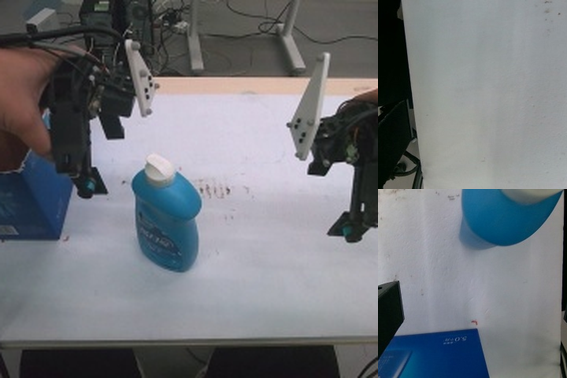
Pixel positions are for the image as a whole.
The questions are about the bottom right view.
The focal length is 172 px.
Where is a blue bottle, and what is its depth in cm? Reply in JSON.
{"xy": [506, 216], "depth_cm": 8.3}
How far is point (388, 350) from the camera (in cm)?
22.7
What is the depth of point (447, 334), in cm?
26.2
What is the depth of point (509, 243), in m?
0.10
